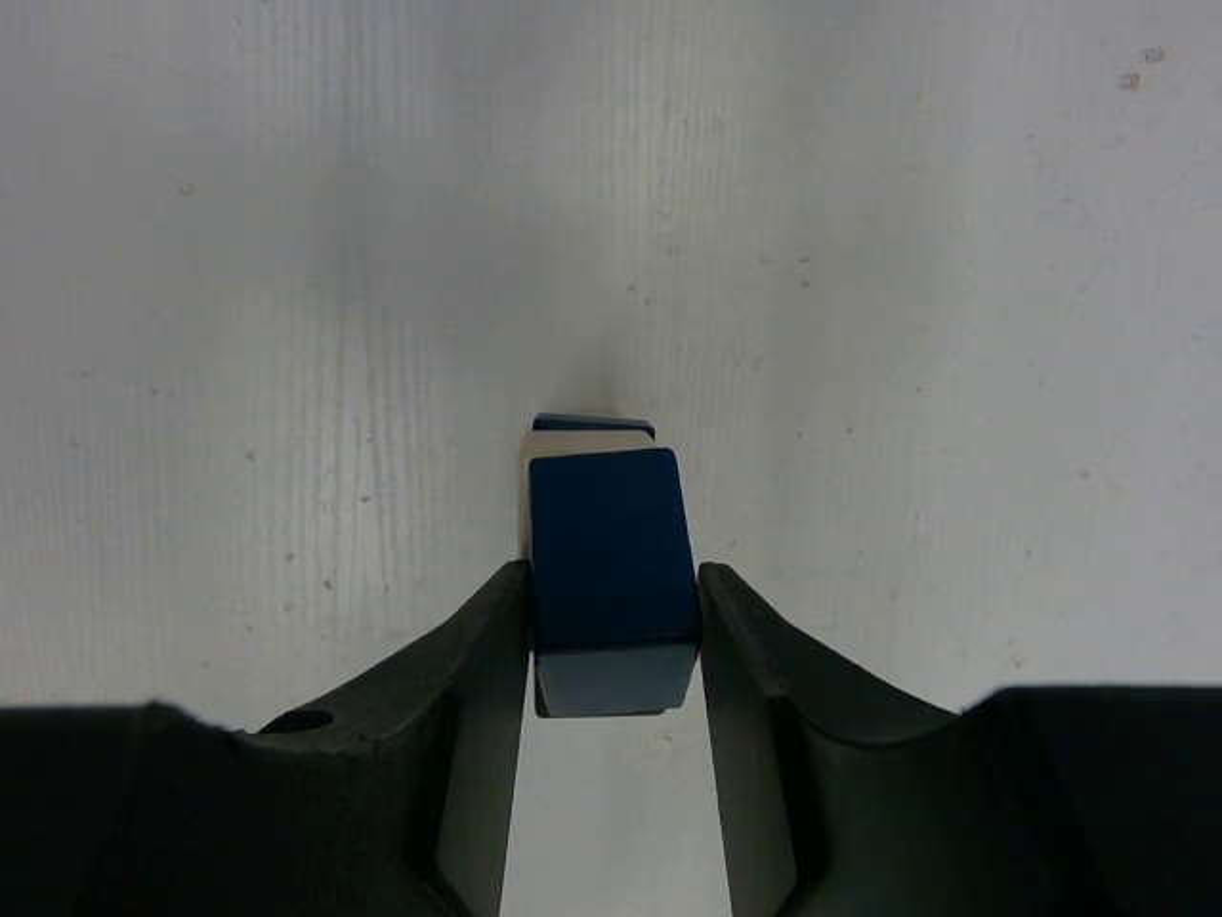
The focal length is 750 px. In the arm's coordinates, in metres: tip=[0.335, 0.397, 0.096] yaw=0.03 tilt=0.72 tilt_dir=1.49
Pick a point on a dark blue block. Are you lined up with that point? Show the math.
Dark blue block: pixel (608, 562)
Spot straight below the gripper: (619, 560)
Offset right in the image ≈ -0.003 m
Offset up in the image ≈ 0.003 m
Image right, in the arm's axes = (cos(yaw), sin(yaw)) = (cos(0.03), sin(0.03)) = (1.000, 0.030)
Image up, in the arm's axes = (-sin(yaw), cos(yaw)) = (-0.030, 1.000)
Move = offset right × image right + offset up × image up = -0.003 × (1.000, 0.030) + 0.003 × (-0.030, 1.000) = (-0.003, 0.003) m
Target = tip + move = (0.335, 0.397) + (-0.003, 0.003) = (0.332, 0.400) m
Length of the move = √((-0.003)² + 0.003²) = 0.004 m
Lined up (within 0.02 m)? 0.004 < 0.02, so yes
